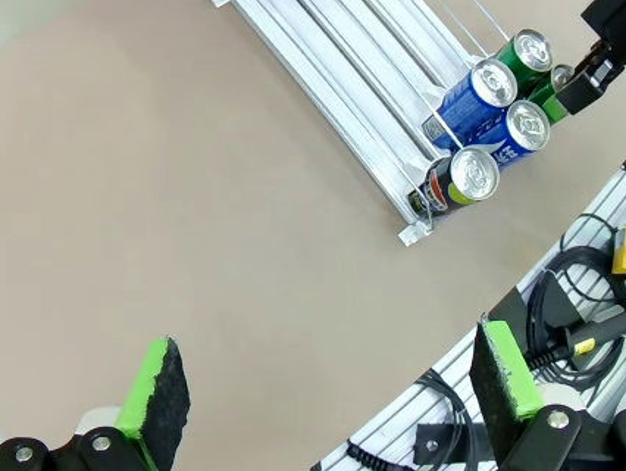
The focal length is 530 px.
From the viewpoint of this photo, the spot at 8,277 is 504 millimeters away.
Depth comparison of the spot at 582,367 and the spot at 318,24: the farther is the spot at 582,367.
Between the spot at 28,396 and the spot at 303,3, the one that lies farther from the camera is the spot at 303,3.
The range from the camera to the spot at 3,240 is 508 millimeters.
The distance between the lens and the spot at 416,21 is 641 millimeters.
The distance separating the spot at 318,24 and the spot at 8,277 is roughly 464 millimeters.
